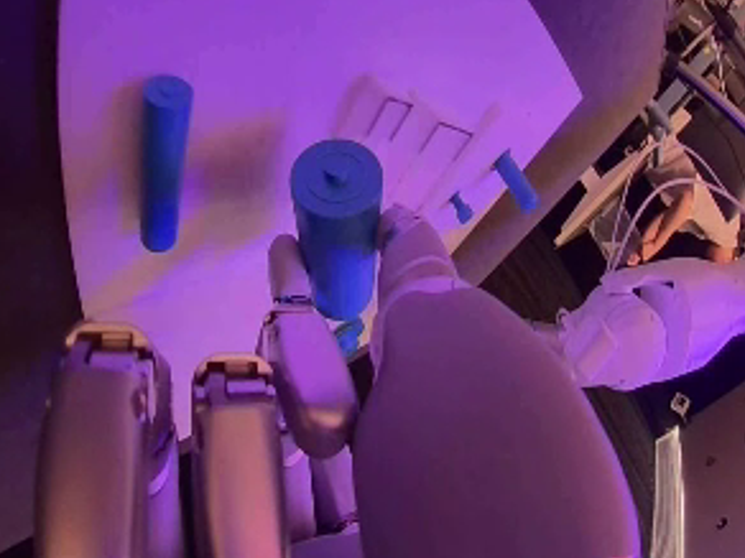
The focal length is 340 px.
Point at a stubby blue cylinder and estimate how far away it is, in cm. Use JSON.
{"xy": [167, 100], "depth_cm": 7.5}
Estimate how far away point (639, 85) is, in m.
0.370
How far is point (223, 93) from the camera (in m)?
0.096
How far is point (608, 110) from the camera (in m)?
0.373
